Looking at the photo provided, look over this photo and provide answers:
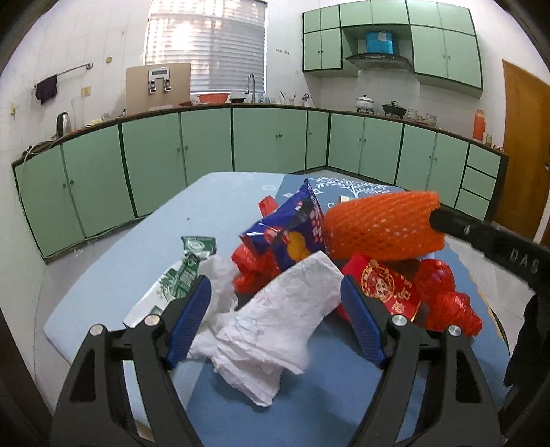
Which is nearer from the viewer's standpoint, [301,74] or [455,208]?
[455,208]

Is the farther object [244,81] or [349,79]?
[349,79]

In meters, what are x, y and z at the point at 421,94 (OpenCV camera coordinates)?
(1.758, -1.596, 1.738)

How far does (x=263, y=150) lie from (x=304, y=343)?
1912mm

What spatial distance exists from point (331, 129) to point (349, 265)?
2608 mm

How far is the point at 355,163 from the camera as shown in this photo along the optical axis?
2.324 m

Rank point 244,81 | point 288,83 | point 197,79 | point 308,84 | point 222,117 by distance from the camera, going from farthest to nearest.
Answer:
point 308,84 > point 288,83 > point 244,81 > point 197,79 > point 222,117

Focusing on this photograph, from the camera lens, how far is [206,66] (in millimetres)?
1603

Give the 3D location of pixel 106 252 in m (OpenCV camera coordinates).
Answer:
(-0.266, 0.042, 0.247)

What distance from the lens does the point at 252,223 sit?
331 mm

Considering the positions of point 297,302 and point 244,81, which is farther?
point 244,81

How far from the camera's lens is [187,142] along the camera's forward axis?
1.366 m

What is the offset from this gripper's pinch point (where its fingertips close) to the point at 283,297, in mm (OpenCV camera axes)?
(5, 15, 12)

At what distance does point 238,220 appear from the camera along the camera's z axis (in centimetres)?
33.8

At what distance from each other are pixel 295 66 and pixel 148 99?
6.764 ft

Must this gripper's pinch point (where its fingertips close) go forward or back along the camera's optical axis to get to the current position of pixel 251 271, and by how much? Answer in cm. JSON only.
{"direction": "forward", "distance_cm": 5.0}

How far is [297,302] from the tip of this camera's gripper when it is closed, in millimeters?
27

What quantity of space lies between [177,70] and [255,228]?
5.859 ft

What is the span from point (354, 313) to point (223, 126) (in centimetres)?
170.6

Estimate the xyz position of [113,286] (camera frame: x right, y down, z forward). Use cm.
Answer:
(-19.9, 7.4, 19.3)

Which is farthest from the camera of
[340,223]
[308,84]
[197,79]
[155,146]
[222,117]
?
[308,84]

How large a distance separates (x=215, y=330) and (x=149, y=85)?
1.766m

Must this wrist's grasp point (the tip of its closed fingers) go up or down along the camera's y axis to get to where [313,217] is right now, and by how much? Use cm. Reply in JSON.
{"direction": "up", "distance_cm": 4.3}

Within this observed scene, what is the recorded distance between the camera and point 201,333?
0.145 m

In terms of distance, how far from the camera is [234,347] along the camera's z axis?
0.114m

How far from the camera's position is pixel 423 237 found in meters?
0.146

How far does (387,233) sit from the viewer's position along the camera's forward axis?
0.540 ft
